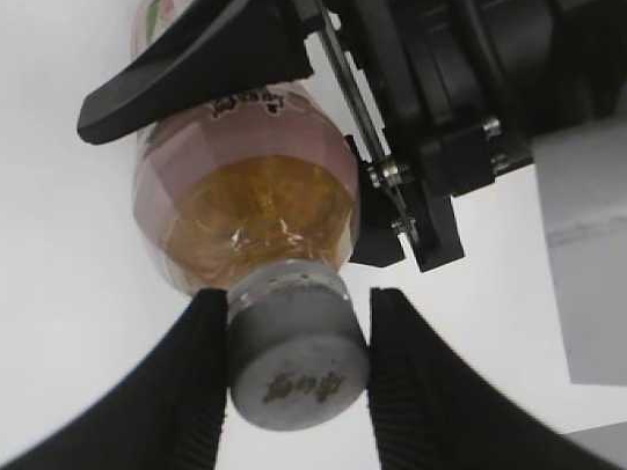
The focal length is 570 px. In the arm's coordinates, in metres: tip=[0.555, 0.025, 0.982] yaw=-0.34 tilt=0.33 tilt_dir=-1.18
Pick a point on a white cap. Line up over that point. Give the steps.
White cap: pixel (294, 364)
Where the gripper would land: (300, 336)
Gap right in the image ≈ -0.004 m
Gap up in the image ≈ 0.005 m (measured in the arm's xy plane; from this camera angle, the point appears below the landing spot)
Image right, in the arm's axes = (cos(yaw), sin(yaw)) = (cos(-0.34), sin(-0.34)) = (0.943, -0.333)
Image up, in the arm's axes = (-sin(yaw), cos(yaw)) = (0.333, 0.943)
Move = gap right × image right + gap up × image up = -0.004 × (0.943, -0.333) + 0.005 × (0.333, 0.943) = (-0.002, 0.006) m
New position = tip + move = (0.555, 0.025) + (-0.002, 0.006) = (0.553, 0.031) m
Distance to move = √((-0.002)² + 0.006²) = 0.006 m
Lined up before moving (within 0.02 m)? 0.006 < 0.02, so yes
